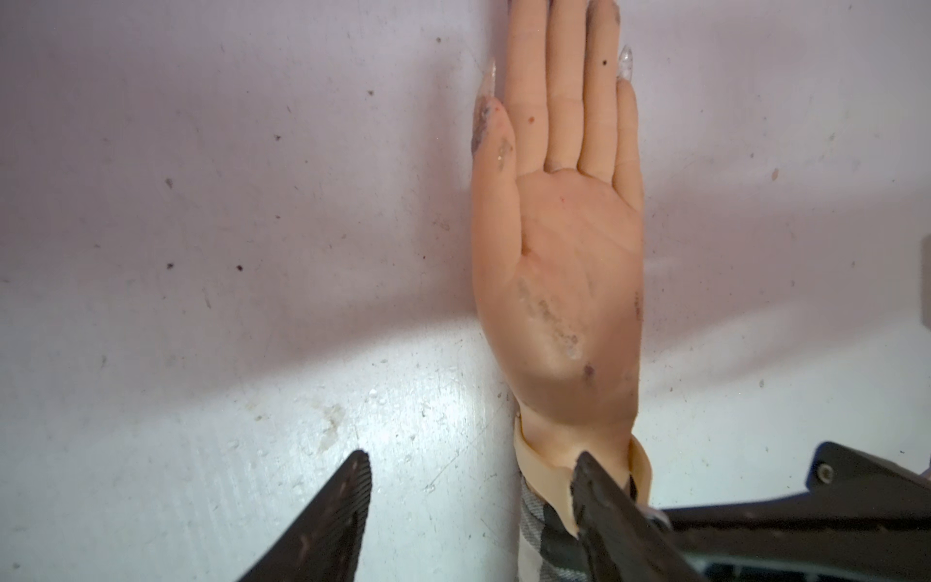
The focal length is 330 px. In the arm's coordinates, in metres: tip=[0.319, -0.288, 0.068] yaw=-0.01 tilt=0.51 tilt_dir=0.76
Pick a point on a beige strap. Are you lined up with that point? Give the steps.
Beige strap: pixel (548, 479)
Spot straight below the gripper: (421, 395)
Error right in the picture ≈ 0.040 m
Error up in the picture ≈ -0.024 m
Picture right, in the arm's axes = (cos(yaw), sin(yaw)) = (cos(-0.01), sin(-0.01)) = (1.000, -0.010)
Picture up, in the arm's axes = (-sin(yaw), cos(yaw)) = (0.010, 1.000)
Move = error right * picture right + error up * picture up = 0.040 * (1.000, -0.010) + (-0.024) * (0.010, 1.000) = (0.040, -0.024) m
Target = tip + move = (0.319, -0.288) + (0.040, -0.024) = (0.359, -0.312) m
Length of the move = sqrt(0.040^2 + (-0.024)^2) = 0.047 m
Lined up (within 0.02 m)? 0.047 >= 0.02, so no
